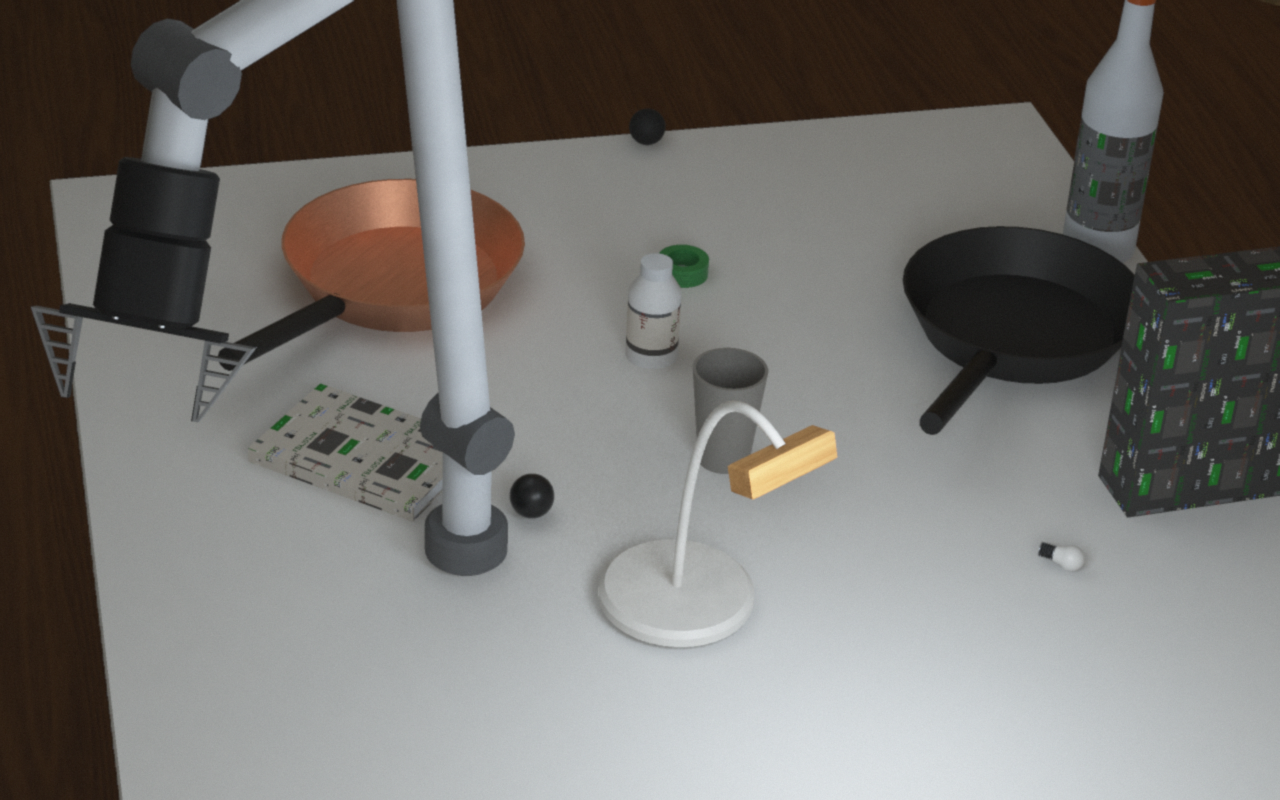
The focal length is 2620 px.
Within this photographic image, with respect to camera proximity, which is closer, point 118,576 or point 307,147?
point 118,576

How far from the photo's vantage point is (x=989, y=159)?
9.403 feet

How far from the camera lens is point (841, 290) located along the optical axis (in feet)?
8.65

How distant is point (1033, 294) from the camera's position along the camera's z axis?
2638 millimetres

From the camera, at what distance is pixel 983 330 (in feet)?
8.46

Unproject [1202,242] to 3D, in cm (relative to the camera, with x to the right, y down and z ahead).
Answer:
(88.7, -24.8, 413.0)

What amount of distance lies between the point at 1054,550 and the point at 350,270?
2.551 ft

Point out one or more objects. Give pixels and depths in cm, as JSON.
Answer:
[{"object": "ball", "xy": [647, 126], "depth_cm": 283.0}, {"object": "bottle", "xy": [653, 314], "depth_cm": 247.0}]

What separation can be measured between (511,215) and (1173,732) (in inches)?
35.04

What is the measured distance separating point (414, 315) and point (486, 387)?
0.38 meters

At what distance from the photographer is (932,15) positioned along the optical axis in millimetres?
4735

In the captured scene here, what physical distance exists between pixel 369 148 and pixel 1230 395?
221.5 centimetres

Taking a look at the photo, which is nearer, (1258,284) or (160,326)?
(160,326)

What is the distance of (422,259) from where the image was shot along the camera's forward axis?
8.660 feet

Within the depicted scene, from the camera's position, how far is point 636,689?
2.13 m

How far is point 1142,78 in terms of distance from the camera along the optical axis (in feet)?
8.49

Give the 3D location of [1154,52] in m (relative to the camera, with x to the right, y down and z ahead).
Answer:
(0.914, -0.617, 4.655)

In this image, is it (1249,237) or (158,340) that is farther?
(1249,237)
